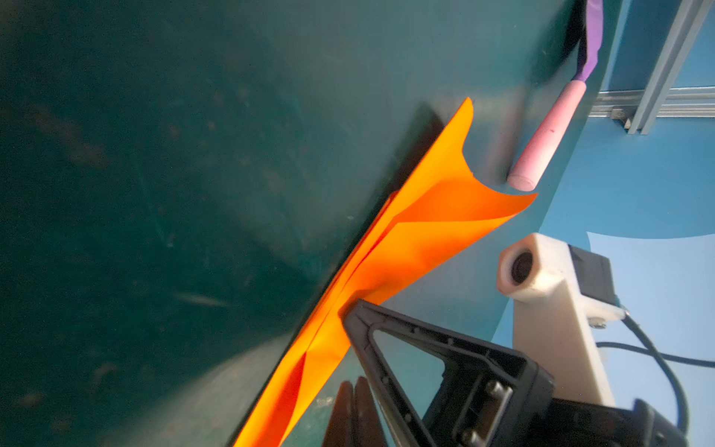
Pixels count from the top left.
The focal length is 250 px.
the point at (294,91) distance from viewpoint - 0.076 metres
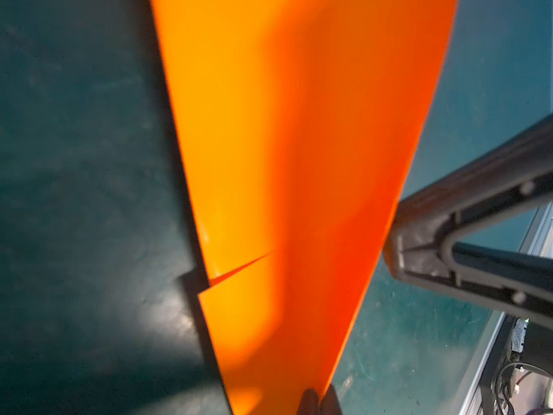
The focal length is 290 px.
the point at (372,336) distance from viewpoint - 0.129 metres
